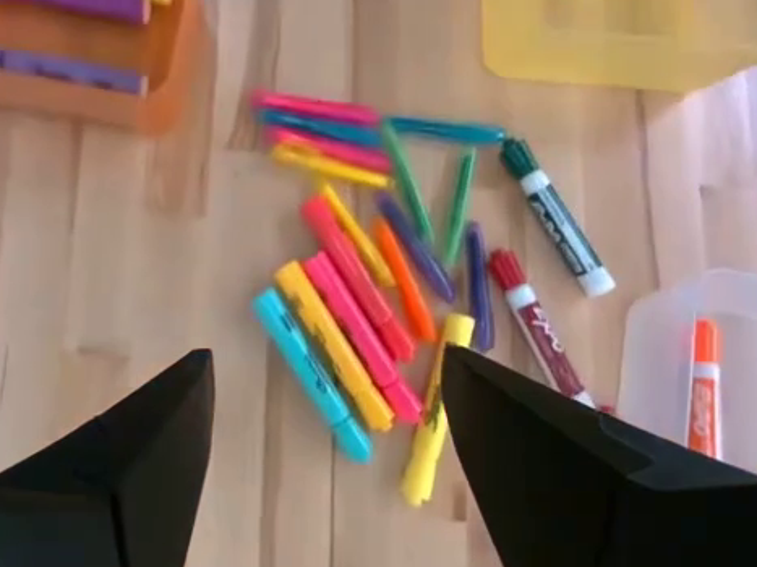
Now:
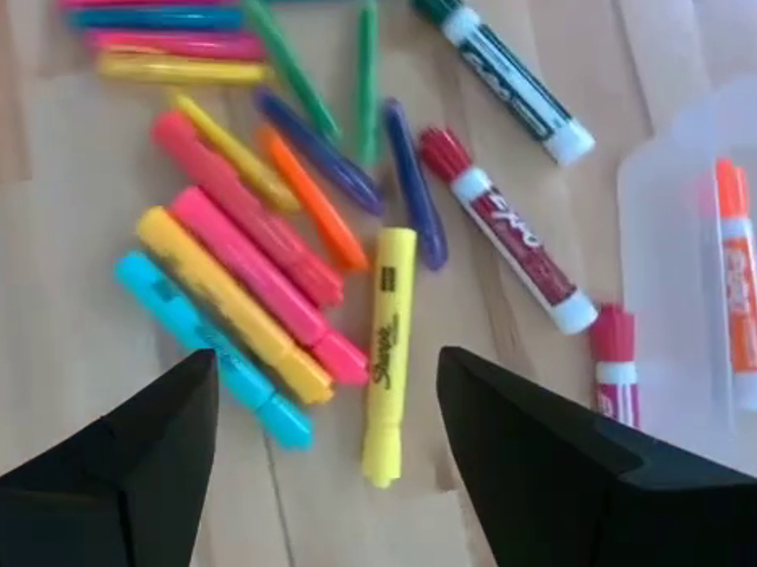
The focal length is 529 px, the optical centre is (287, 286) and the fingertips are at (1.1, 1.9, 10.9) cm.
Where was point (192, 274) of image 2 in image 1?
[309, 315]
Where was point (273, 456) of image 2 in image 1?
[335, 463]
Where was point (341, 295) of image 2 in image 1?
[412, 355]
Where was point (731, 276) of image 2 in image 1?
[699, 405]
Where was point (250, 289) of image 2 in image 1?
[348, 335]
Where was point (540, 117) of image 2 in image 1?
[579, 259]
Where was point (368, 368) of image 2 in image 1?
[422, 413]
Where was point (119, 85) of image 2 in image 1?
[283, 167]
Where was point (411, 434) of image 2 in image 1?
[441, 471]
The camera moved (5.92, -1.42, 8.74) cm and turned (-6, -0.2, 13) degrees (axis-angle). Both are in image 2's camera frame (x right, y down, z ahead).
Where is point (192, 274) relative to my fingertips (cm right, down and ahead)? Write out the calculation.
Match in image 1: (309, 315)
Lens distortion: small
Without the rotation = (309, 315) rotated by (6, 0.2, -13) degrees = (311, 254)
Parallax in x = 311 - 192 = 119 px
Pixels from centre = 311 - 287 = 24 px
Depth = (focal length * move right - pixels from centre * move ahead) / parallax = (529 * 5.92 - 24 * 8.74) / 119 = (3131.68 - 209.76) / 119 = 2921.92 / 119 = 24.6 cm
Right of the camera = (x - centre x) * depth / focal length = (192 - 287) * 24.6 / 529 = -4.4 cm
Down from the camera = (y - centre y) * depth / focal length = (274 - 286) * 24.6 / 529 = -0.6 cm
Offset = (right, down, depth) - fingertips = (-4.4, -0.6, 24.6) - (1.1, 1.9, 10.9) = (-5.5, -2.5, 13.7) cm
If I closed now, would that point be between the fingertips? no
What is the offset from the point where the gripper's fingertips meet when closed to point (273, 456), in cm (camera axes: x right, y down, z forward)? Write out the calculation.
Match in image 1: (335, 463)
Lens distortion: small
Without the rotation = (335, 463) rotated by (6, 0.2, -13) degrees = (367, 389)
Parallax in x = 367 - 273 = 94 px
Pixels from centre = 367 - 287 = 80 px
Depth = (focal length * move right - pixels from centre * move ahead) / parallax = (529 * 5.92 - 80 * 8.74) / 94 = (3131.68 - 699.2) / 94 = 2432.48 / 94 = 25.9 cm
Right of the camera = (x - centre x) * depth / focal length = (273 - 287) * 25.9 / 529 = -0.7 cm
Down from the camera = (y - centre y) * depth / focal length = (456 - 286) * 25.9 / 529 = 8.3 cm
Offset = (right, down, depth) - fingertips = (-0.7, 8.3, 25.9) - (1.1, 1.9, 10.9) = (-1.8, 6.4, 15.0) cm
If I closed now, would that point be between the fingertips? no
